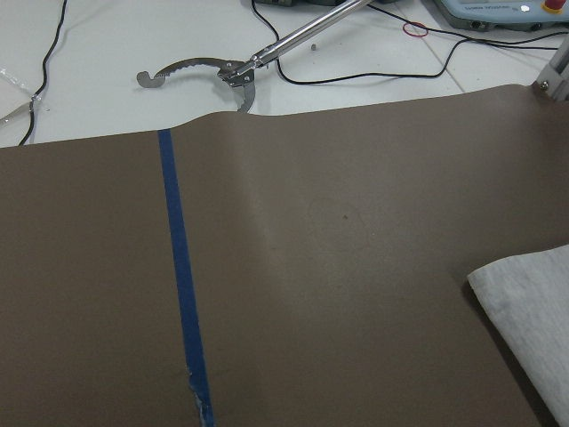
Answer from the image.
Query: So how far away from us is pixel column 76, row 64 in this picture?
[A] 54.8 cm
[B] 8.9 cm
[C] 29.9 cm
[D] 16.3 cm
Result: [A]
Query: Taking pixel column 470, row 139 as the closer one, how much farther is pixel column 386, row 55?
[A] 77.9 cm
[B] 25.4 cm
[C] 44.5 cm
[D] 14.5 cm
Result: [B]
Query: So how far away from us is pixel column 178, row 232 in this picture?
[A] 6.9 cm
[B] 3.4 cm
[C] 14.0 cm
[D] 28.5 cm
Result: [D]
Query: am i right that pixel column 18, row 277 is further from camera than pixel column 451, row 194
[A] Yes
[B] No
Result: [B]
